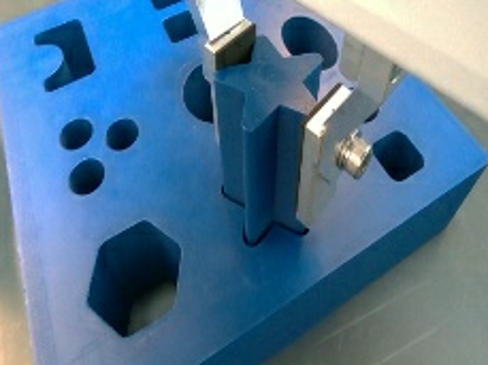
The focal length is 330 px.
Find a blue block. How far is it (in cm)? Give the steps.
Location: (114, 154)
Opposite edges: (52, 7), (291, 340)
Size in the image = √((291 - 52)² + (340 - 7)²) = 410 px
Actual size ≈ 23.3 cm
Depth = focal length · actual size / size in the image = 330 · 23.3 / 410 = 18.8 cm
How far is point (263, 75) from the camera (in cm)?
12.4
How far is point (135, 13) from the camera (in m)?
0.23
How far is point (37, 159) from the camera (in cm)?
17.5
